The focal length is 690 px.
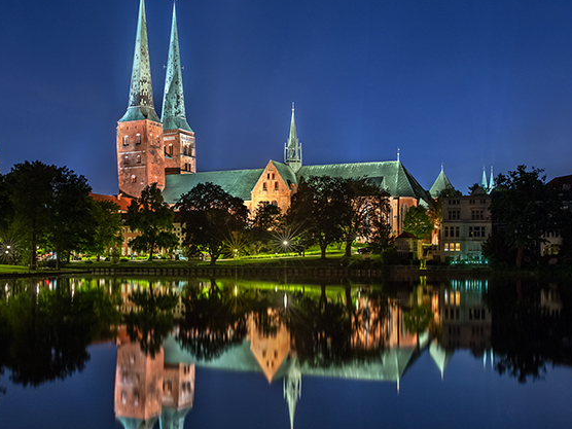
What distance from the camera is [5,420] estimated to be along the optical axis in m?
11.2

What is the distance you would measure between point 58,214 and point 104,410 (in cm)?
6634

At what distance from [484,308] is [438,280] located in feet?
102

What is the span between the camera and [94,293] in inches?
1693

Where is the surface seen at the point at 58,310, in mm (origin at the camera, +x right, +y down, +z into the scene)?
(-10403, 4366, 30776)

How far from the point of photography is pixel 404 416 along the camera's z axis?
11964 mm

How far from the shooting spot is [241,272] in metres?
74.9

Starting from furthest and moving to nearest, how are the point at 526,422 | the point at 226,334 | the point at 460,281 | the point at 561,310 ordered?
the point at 460,281 > the point at 561,310 > the point at 226,334 > the point at 526,422

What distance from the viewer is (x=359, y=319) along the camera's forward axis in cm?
2761

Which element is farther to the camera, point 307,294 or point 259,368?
point 307,294

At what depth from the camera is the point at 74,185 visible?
75.7m

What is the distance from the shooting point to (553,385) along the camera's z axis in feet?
48.6

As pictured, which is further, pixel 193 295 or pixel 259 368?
pixel 193 295

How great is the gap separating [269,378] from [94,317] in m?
14.7

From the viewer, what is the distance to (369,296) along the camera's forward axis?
41.5 metres

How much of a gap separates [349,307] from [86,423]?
2359 cm

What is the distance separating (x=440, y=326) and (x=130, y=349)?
470 inches

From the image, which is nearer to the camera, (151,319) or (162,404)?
(162,404)

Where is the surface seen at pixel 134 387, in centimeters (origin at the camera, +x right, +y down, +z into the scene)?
(-314, 357, 1395)

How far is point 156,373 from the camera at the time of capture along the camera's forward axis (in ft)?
50.8

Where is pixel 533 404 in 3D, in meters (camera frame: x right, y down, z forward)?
(4.57, 3.54, 12.94)

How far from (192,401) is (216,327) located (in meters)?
11.8

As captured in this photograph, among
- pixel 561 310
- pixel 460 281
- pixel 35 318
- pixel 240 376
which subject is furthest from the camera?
pixel 460 281
